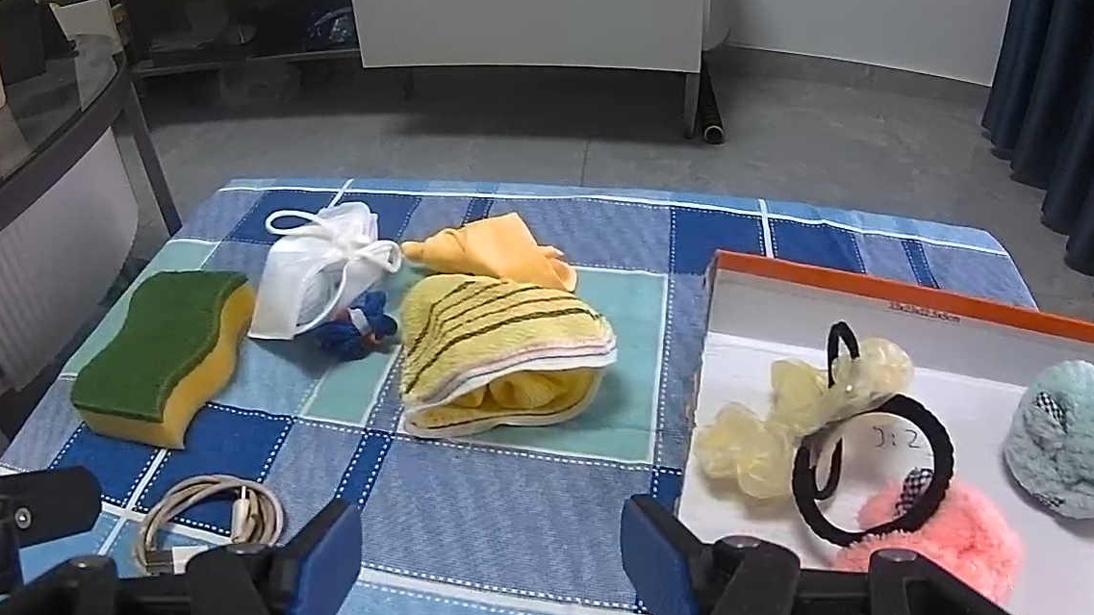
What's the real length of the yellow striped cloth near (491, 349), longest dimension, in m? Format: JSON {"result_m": 0.096}
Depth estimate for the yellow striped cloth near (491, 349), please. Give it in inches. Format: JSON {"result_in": 10.9}
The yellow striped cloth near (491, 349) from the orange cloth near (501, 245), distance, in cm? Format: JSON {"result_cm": 10.6}
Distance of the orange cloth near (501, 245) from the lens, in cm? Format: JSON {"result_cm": 36.9}
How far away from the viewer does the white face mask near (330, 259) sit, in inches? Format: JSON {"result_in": 13.3}
